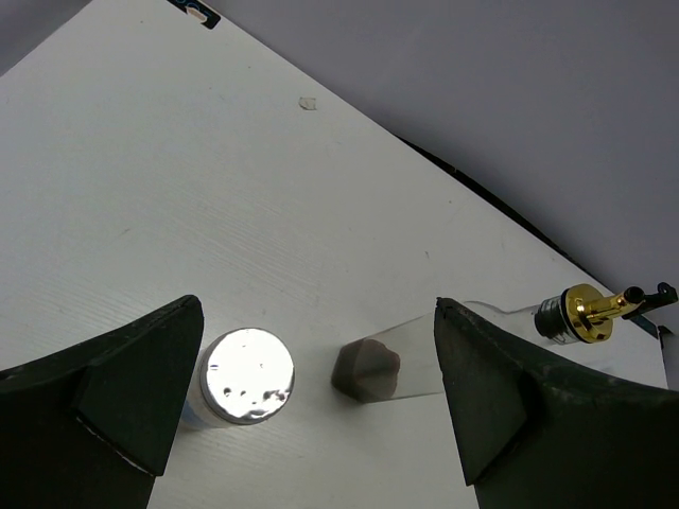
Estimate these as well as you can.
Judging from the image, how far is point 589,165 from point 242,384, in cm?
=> ~62.7 cm
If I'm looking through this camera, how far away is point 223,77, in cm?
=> Roughly 51.6 cm.
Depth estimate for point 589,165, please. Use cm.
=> Roughly 63.0 cm from the viewpoint.
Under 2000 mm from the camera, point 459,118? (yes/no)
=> Yes
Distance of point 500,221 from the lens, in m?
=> The depth is 0.695 m.
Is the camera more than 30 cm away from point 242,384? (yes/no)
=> No
